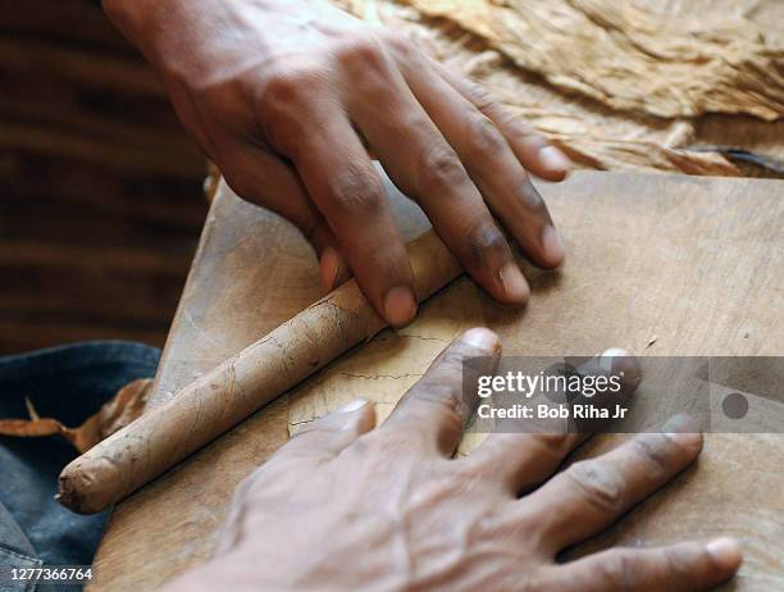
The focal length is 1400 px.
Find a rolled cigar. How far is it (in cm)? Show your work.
Location: (241, 388)
Edges: (60, 500), (449, 254)
Span in the image = √((449 − 60)² + (500 − 254)²) = 460 px
True span ≈ 16.5 cm
Distance from the camera = focal length × true span ÷ span in the image = 1400 × 16.5 ÷ 460 = 50.2 cm
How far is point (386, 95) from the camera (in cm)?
54.6
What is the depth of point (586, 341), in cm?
52.3
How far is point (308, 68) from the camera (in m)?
0.55
